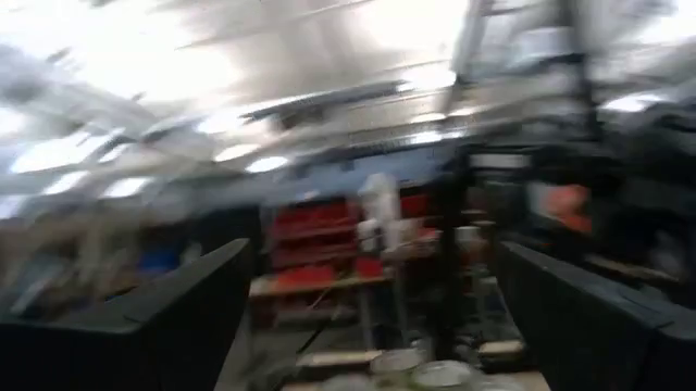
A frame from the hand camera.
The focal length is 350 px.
nearer the camera, point (442,40) or point (506,121)	Point (442,40)
real distance point (181,116) to point (17,168)	1.98 m
camera range to point (194,242)	4.67 m
closer to viewer point (181,116) vs point (401,148)	Point (181,116)
distance from camera to point (48,223)	4.31 m
camera depth of point (17,168)	4.10 m
dist point (442,40) to point (194,242)	3.86 m
